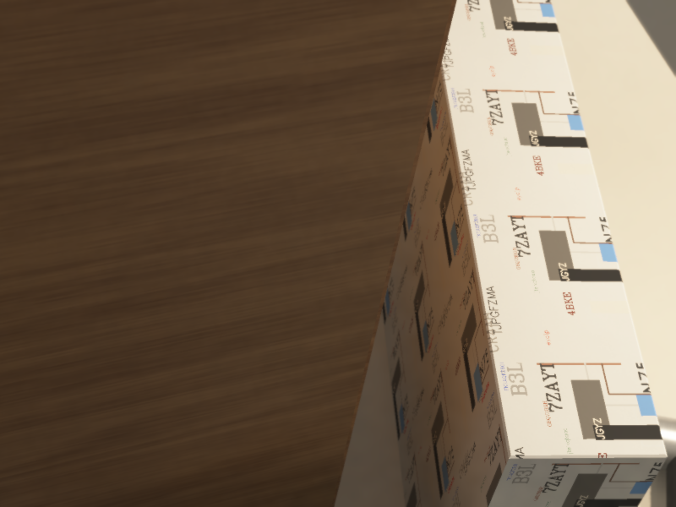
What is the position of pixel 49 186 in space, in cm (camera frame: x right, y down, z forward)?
(-7.3, -1.7, 35.0)

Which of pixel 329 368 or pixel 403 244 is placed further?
pixel 403 244

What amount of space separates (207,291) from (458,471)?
20.4 cm

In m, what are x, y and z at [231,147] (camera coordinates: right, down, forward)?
(-0.028, -0.028, 0.362)

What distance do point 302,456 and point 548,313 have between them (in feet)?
0.366

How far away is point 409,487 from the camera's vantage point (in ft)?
2.223

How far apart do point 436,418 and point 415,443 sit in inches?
1.98

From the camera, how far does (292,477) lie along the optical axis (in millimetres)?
521

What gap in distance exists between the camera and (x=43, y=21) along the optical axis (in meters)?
0.307

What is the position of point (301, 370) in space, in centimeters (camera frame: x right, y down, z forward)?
(-1.2, 3.9, 46.2)

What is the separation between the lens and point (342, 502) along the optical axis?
0.686 metres

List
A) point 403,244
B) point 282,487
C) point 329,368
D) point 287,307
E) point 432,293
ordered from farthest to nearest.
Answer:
point 403,244 > point 432,293 > point 282,487 > point 329,368 > point 287,307

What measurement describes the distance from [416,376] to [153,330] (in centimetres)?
26.9

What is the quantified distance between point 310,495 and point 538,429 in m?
0.095

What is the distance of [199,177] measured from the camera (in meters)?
0.367

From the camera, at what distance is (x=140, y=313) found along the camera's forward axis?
40.6 centimetres

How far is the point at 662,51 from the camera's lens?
201.9cm

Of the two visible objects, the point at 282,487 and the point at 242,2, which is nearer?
the point at 242,2

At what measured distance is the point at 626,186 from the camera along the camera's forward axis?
84.3cm

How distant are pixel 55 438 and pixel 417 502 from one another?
0.845 feet

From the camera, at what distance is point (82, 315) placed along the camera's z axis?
397 millimetres

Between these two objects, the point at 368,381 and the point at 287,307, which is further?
the point at 368,381

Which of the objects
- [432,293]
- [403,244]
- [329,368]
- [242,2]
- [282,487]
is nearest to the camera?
[242,2]
